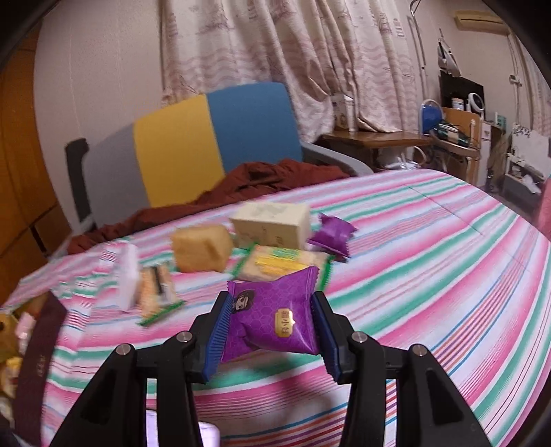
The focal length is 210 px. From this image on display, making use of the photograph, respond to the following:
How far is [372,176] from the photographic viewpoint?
17.95 inches

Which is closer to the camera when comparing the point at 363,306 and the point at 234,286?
the point at 234,286

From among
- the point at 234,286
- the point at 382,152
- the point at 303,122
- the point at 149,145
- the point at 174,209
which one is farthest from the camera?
the point at 303,122

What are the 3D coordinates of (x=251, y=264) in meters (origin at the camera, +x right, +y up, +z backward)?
(-0.022, -0.029, -0.251)

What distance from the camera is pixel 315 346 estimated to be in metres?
0.091

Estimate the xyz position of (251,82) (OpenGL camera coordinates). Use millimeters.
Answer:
(-103, 869, -920)

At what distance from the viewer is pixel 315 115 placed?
1017 mm

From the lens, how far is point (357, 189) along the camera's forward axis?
0.405 m

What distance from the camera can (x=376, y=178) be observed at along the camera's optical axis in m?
0.443

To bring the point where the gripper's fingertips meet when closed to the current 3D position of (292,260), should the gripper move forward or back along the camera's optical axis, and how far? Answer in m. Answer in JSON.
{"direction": "forward", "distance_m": 0.108}

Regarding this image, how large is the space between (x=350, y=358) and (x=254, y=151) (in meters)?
0.929

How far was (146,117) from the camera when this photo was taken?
0.747 metres

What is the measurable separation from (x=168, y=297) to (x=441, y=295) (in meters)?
0.303

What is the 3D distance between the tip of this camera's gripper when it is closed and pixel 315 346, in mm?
46

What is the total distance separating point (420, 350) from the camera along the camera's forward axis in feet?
0.201

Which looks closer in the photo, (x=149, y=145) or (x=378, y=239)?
(x=378, y=239)

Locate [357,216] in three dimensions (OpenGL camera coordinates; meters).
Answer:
(0.144, 0.040, -0.326)

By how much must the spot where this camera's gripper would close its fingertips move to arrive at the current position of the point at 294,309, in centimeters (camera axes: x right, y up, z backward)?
(1.1, 0.1, 2.6)

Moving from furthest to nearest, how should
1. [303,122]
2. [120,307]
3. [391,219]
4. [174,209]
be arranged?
[303,122] > [174,209] > [391,219] > [120,307]

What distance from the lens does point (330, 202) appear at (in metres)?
0.382

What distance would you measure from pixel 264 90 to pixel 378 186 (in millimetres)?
760

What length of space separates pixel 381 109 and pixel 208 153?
1060mm

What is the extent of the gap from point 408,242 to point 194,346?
0.935 ft

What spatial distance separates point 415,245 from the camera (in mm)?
241

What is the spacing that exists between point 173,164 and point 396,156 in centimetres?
104.4

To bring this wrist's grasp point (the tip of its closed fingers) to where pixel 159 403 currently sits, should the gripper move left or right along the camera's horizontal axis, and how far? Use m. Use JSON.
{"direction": "left", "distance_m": 0.034}

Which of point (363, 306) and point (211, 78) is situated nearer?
point (363, 306)
